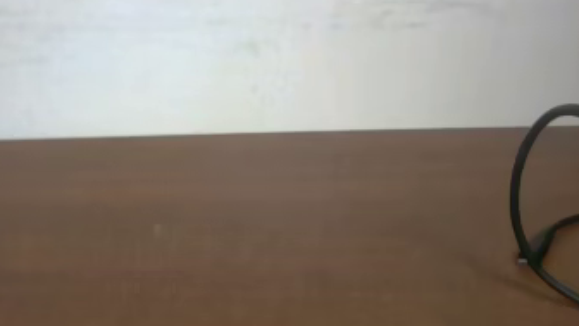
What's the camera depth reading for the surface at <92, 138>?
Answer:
64.8 cm
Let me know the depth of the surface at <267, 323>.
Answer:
35.5 cm
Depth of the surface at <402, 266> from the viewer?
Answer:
40.3 cm
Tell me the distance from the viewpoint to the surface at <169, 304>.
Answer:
37.9 cm
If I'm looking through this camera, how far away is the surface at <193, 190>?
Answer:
52.6 cm
